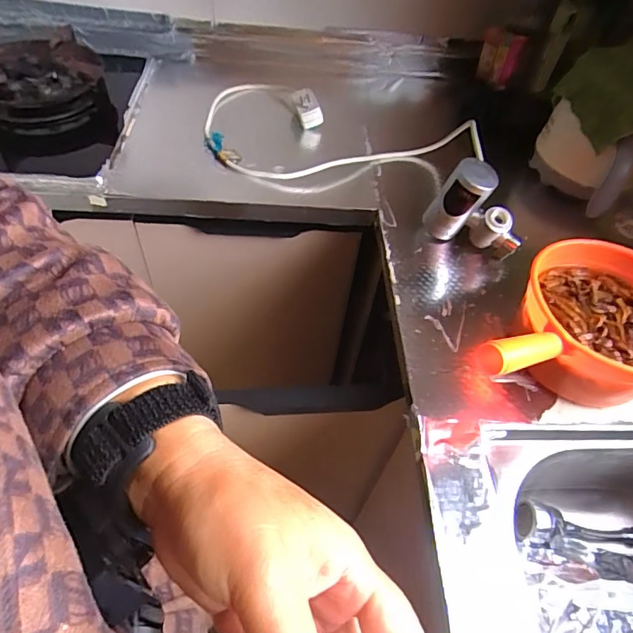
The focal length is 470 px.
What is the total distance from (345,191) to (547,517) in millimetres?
557

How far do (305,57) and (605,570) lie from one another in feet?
3.477

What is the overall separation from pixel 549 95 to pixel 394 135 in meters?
0.381

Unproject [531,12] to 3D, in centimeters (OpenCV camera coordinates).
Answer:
(39.8, -56.3, 87.5)

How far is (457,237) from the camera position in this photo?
72.1cm

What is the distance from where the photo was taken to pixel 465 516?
0.472 metres

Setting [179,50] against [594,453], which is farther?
[179,50]

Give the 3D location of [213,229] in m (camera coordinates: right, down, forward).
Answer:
(-0.178, -0.151, 0.816)

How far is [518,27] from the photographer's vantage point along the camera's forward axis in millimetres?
912

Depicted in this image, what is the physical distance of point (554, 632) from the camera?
526 mm

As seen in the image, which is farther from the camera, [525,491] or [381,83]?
[381,83]

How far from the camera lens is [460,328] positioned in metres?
0.615

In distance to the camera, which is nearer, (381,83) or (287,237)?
(287,237)

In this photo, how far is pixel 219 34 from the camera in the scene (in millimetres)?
1021

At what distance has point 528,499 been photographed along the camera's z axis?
2.029 feet

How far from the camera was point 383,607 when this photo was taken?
6.91 inches

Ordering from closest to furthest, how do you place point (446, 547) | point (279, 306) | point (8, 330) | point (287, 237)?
point (8, 330), point (446, 547), point (287, 237), point (279, 306)

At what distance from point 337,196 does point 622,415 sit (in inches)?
19.79

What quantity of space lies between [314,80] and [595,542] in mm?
1012

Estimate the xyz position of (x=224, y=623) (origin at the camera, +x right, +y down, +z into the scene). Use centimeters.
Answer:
(-3.8, 12.8, 19.7)

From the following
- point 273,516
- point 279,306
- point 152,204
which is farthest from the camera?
point 279,306

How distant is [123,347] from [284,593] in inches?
4.83

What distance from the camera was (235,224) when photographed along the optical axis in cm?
79.4
